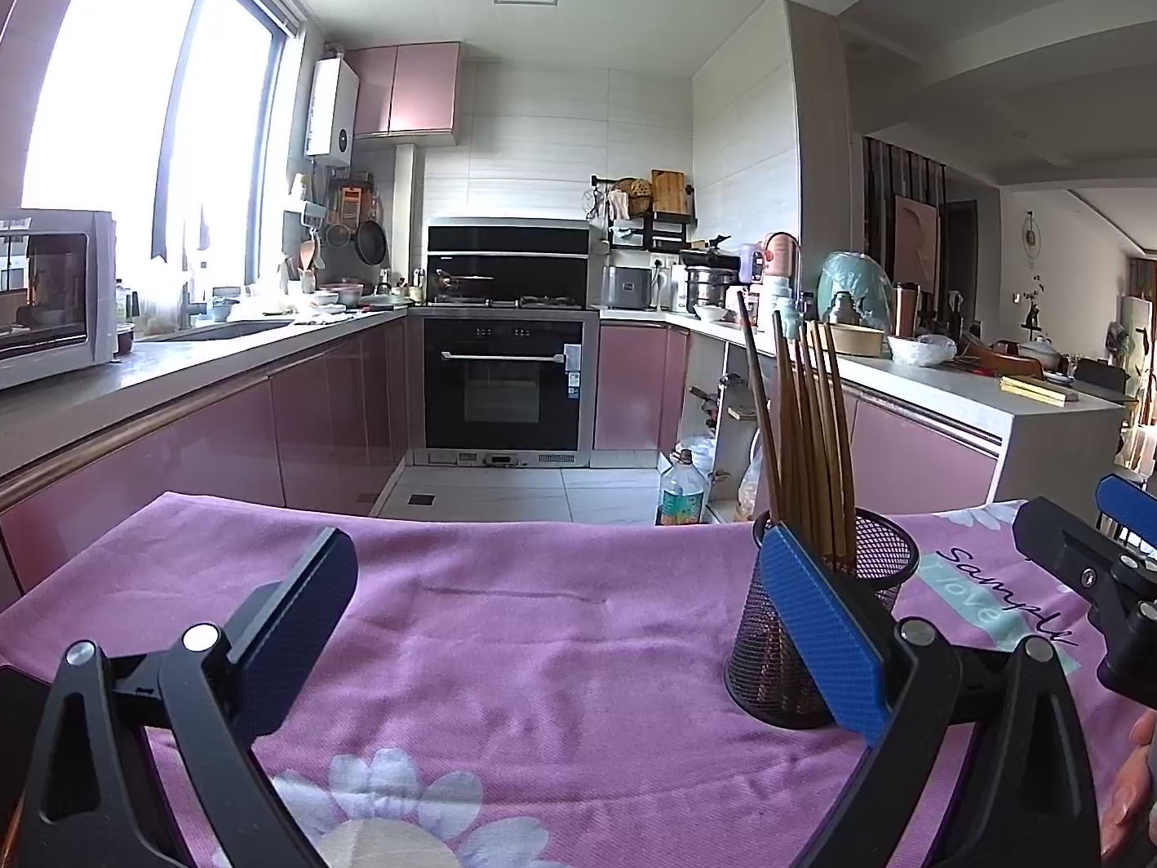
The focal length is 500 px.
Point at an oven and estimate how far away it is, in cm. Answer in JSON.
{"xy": [507, 391], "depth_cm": 240.3}
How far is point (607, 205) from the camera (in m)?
2.745
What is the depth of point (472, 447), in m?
2.448
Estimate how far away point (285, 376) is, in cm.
100.0
